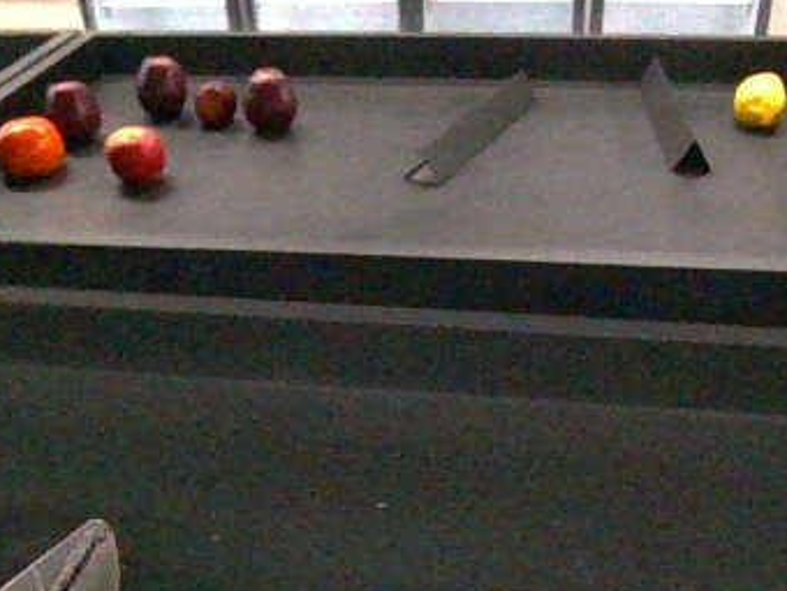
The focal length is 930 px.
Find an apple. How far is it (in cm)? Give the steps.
Pixel: (137, 156)
Endpoints: (135, 126), (135, 188)
Size in pixels = 188 - 126 = 62 px
Real size ≈ 7.9 cm
Distance = focal length * real size / size in pixels = 930 * 7.9 / 62 = 118.5 cm
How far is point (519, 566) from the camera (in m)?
0.640
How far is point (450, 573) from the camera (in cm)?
63.5
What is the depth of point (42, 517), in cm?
68.9
